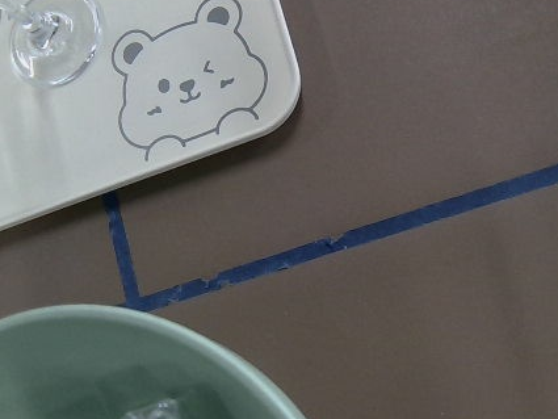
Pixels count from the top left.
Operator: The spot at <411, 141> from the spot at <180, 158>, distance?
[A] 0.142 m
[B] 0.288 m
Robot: A
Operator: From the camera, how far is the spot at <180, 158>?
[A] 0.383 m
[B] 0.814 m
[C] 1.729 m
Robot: A
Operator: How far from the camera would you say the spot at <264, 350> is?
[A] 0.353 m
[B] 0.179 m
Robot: A
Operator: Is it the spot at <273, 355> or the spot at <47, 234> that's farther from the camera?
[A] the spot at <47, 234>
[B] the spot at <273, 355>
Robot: A
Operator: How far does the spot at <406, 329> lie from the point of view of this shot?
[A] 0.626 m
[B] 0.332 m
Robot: B
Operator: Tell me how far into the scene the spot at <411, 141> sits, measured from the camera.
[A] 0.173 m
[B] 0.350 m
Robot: B
